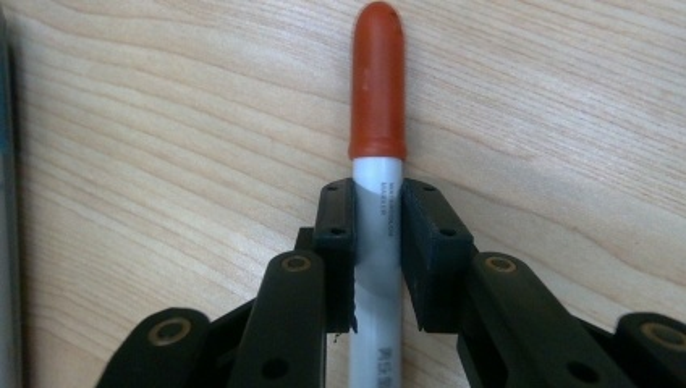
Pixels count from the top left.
Prompt: How far back from the lens is the red cap at column 377, row 97? Roughly is fine. Tell me briefly.
Response: About 9 centimetres.

Prompt: How far back from the lens is point column 149, row 220? Roughly is fine. Tell me briefly.
Response: About 12 centimetres.

Prompt: How far back from the lens is point column 240, row 267? Roughly is fine. Tell me briefly.
Response: About 12 centimetres.

Prompt: How far back from the lens is point column 426, row 83? Roughly is fine. Tell me briefly.
Response: About 11 centimetres.

Prompt: How far back from the lens is point column 657, row 112? Roughly is fine. Tell me briefly.
Response: About 11 centimetres.

Prompt: How far back from the lens is point column 201, row 63? Roughly is fine. Tell me briefly.
Response: About 12 centimetres.

Prompt: How much distance separates the camera from point column 523, row 31? Roughly is fine. Tell me briefly.
Response: Roughly 11 centimetres from the viewpoint.

Prompt: I'd like the distance from the camera to point column 330, row 362. Roughly is fine. Tell me briefly.
Response: Around 10 centimetres.

